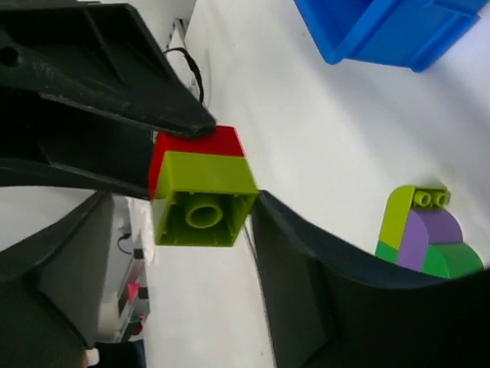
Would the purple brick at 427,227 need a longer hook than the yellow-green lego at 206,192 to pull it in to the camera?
Yes
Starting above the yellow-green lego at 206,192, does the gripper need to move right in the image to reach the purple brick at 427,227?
Yes
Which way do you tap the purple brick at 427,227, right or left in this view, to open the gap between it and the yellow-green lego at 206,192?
Right
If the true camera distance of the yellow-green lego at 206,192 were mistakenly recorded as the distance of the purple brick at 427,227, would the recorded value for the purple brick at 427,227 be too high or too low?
Too low
